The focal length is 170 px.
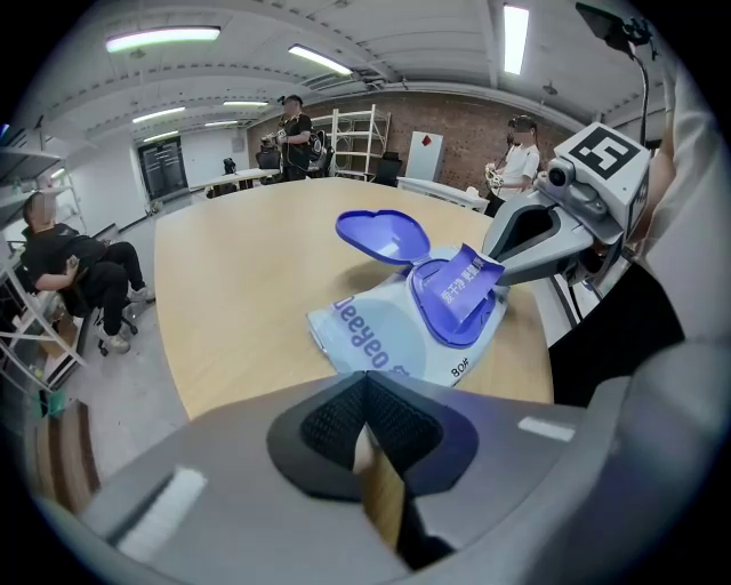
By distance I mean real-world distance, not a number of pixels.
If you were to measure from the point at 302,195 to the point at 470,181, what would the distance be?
3677 millimetres

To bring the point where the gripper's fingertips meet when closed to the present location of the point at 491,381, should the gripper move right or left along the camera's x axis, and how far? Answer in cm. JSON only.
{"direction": "right", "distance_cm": 10.0}

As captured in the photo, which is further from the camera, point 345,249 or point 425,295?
point 345,249

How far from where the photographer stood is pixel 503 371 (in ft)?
0.403

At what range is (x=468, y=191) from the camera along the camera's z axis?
1557mm

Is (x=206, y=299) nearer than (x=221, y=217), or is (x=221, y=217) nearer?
(x=206, y=299)

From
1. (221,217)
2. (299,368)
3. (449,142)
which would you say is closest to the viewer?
(299,368)

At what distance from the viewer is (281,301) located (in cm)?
16.9

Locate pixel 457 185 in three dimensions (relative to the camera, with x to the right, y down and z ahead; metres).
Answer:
(1.878, -2.132, 2.935)

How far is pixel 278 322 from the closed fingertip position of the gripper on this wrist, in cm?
9.9

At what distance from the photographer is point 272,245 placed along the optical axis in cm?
25.8

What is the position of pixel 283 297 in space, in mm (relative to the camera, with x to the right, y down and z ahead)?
(-86, 8, 174)

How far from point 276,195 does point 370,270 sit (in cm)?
54.0

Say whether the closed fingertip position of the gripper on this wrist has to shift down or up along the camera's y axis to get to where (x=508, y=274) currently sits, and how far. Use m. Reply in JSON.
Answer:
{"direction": "up", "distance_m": 0.067}

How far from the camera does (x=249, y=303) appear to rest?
162 millimetres

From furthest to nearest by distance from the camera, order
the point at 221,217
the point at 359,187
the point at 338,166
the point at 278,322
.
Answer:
the point at 338,166 > the point at 359,187 > the point at 221,217 > the point at 278,322

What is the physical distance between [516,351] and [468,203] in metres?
1.513

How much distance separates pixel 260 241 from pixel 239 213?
9.17 inches

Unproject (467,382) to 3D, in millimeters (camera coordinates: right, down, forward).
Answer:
(82, 74, 117)

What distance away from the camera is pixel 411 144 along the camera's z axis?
8.239 feet

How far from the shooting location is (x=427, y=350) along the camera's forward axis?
113mm

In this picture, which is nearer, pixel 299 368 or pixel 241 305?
pixel 299 368

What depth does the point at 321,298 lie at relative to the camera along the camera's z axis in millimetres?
179

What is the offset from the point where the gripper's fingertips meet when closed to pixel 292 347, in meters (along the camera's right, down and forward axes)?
(-0.067, -0.006, 0.021)

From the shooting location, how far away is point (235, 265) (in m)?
0.209

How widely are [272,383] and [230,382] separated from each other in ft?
0.115

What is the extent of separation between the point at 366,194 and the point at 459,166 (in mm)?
3486
